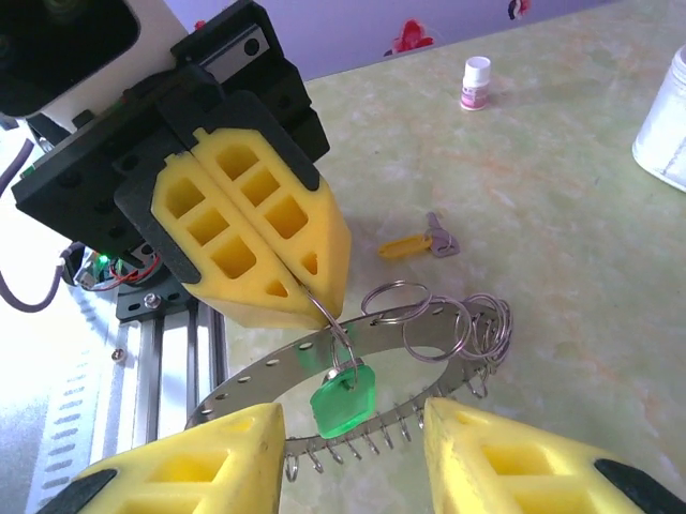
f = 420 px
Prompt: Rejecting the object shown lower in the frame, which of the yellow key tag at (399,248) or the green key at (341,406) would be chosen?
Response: the yellow key tag

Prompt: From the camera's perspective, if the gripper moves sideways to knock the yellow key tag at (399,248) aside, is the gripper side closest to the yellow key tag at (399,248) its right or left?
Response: right

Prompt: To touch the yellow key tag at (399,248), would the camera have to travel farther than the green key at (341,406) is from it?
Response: yes

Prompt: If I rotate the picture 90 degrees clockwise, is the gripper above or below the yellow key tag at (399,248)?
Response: above

